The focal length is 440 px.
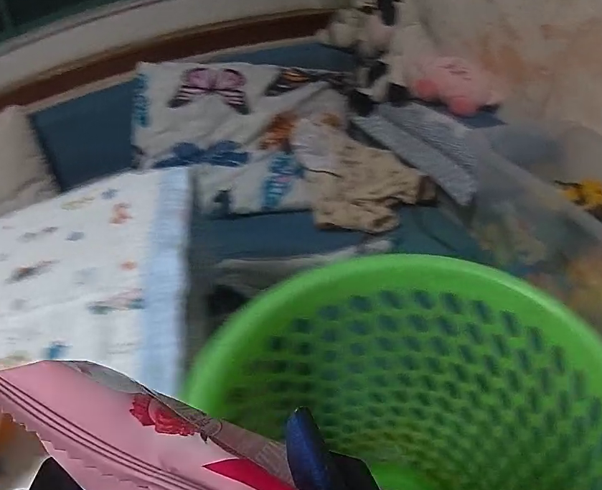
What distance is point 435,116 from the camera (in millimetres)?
1014

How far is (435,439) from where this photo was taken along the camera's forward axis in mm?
367

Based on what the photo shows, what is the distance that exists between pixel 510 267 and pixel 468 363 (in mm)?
446

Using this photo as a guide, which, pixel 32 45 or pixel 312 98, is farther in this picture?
pixel 32 45

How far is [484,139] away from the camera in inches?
28.74

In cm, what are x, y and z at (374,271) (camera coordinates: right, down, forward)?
(5.1, 1.7, 30.2)

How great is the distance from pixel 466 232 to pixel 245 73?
2.311 ft

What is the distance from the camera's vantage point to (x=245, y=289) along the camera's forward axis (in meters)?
0.82

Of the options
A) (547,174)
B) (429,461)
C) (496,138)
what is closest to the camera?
(429,461)

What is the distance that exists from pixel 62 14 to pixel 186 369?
205.5cm

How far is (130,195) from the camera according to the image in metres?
0.50

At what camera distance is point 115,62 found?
4.499ft

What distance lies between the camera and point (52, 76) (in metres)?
1.33

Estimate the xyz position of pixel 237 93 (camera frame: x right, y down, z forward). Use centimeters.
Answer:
(-15.4, -41.3, 114.4)

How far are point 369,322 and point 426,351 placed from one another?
2.31 inches

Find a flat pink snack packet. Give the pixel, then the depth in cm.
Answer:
(127, 439), 6.8 cm

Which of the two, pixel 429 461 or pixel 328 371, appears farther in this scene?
pixel 429 461

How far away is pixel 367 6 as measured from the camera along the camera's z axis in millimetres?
1283

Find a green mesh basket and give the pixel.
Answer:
[415, 269]
